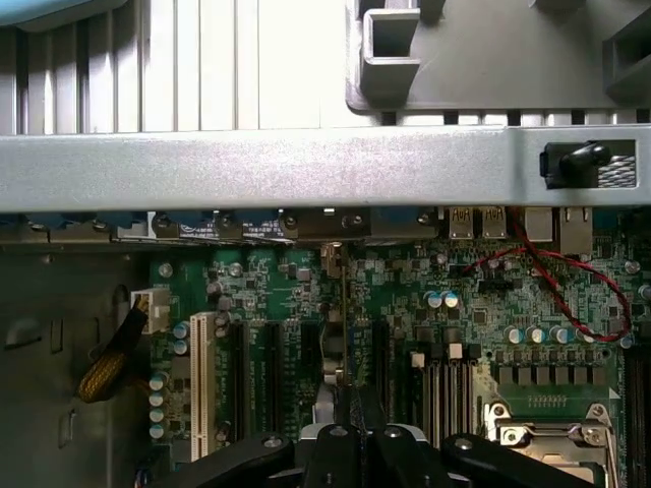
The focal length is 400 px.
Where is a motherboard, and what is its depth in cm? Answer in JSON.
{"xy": [464, 346], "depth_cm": 22.9}
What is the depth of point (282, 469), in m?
0.10
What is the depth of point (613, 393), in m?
0.23
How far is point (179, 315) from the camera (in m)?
0.24
